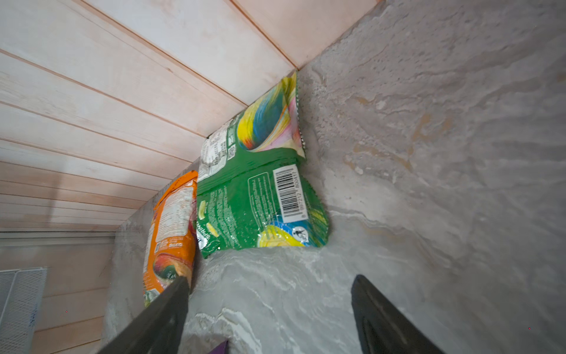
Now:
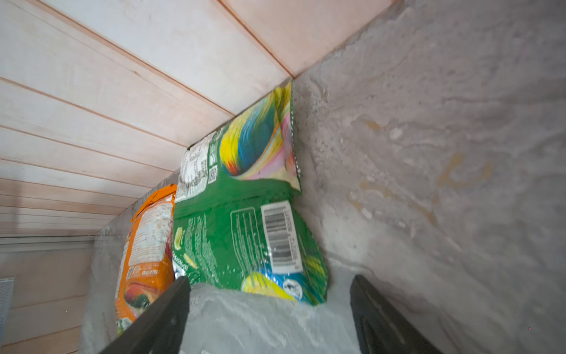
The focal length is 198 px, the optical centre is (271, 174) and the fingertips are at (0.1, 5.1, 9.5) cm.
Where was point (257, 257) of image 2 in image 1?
[271, 212]
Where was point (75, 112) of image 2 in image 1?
[115, 106]
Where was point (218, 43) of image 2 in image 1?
[236, 42]
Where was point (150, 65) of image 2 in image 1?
[181, 63]
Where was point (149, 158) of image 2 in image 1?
[172, 148]
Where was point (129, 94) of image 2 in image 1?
[162, 88]
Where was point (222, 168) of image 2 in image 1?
[240, 145]
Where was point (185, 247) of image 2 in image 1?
[208, 215]
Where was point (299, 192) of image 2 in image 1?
[305, 160]
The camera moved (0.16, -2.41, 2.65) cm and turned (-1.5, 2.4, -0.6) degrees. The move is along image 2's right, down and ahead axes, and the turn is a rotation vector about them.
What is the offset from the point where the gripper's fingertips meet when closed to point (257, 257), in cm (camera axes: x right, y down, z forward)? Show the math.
In image 1: (271, 212)
Lens distortion: small
Without the rotation = (271, 212) rotated by (1.5, -2.4, 0.6) degrees = (262, 207)
Parallax in y = 207 − 257 = -50 px
Pixels from centre = 207 − 174 = 33 px
Depth = (focal length × move down − pixels from centre × move ahead) ÷ parallax = (198 × (-2.41) − 33 × 2.65) ÷ (-50) = (-477.18 − 87.45) ÷ (-50) = -564.63 ÷ (-50) = 11.3 cm
Right of the camera ≈ -0.8 cm
Down from the camera ≈ 4.4 cm
Offset = (right, down, depth) − fingertips = (-0.8, 4.4, 11.3) − (0.1, 5.1, 9.5) = (-0.9, -0.7, 1.8) cm
Between the fingers? no
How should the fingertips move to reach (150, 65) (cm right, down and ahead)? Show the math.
In image 1: (181, 63)
Lens distortion: small
Without the rotation = (181, 63) rotated by (1.5, -2.4, 0.6) degrees = (171, 53)
Parallax in x = 171 − 150 = 21 px
Pixels from centre = 171 − 271 = -100 px
Depth = (focal length × move right − pixels from centre × move ahead) ÷ parallax = (198 × 0.16 − (-100) × 2.65) ÷ 21 = (31.68 − (-265)) ÷ 21 = 296.68 ÷ 21 = 14.1 cm
Right of the camera ≈ -8.6 cm
Down from the camera ≈ -7.2 cm
Offset = (right, down, depth) − fingertips = (-8.6, -7.2, 14.1) − (0.1, 5.1, 9.5) = (-8.7, -12.3, 4.6) cm
Between the fingers? no
